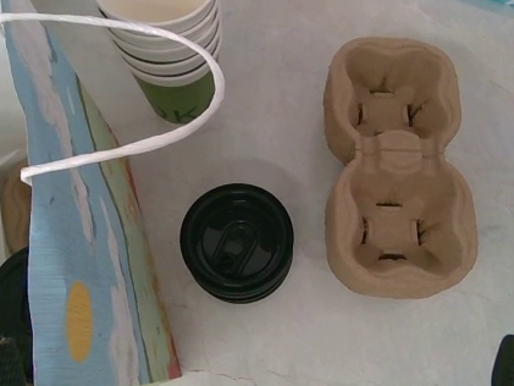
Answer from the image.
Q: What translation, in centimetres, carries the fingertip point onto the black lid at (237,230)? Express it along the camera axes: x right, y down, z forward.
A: -1.1, 0.3, 30.6
